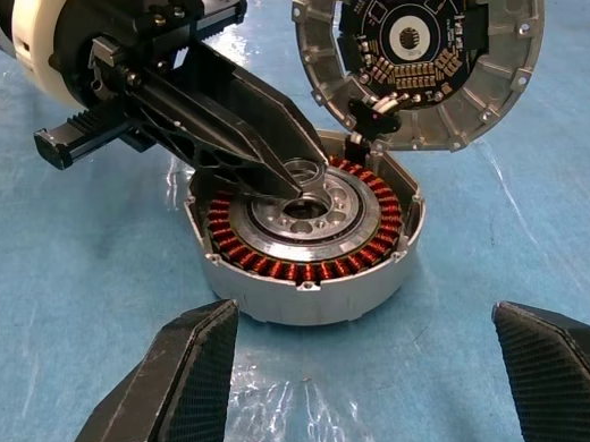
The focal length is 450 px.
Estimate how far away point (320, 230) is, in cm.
16.8
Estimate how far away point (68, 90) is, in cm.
16.7
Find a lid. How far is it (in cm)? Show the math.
Position in the image: (448, 65)
Opposite edges: (308, 75), (531, 75)
Span in the image = 531 - 308 = 223 px
Physical span ≈ 8.6 cm
Depth = focal length × physical span / span in the image = 450 × 8.6 / 223 = 17.4 cm
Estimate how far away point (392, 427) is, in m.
0.147
